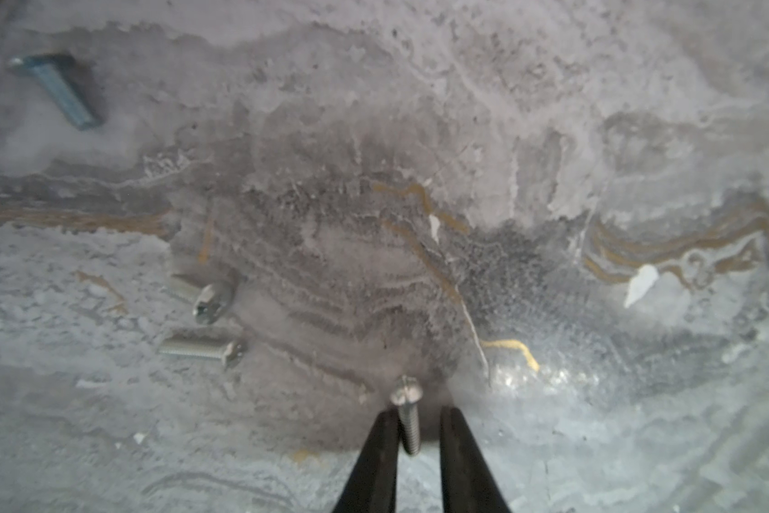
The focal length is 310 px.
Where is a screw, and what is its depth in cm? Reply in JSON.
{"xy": [406, 392], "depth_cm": 9.1}
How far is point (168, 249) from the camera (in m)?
0.082
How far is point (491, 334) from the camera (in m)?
0.089
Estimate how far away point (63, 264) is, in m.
0.082
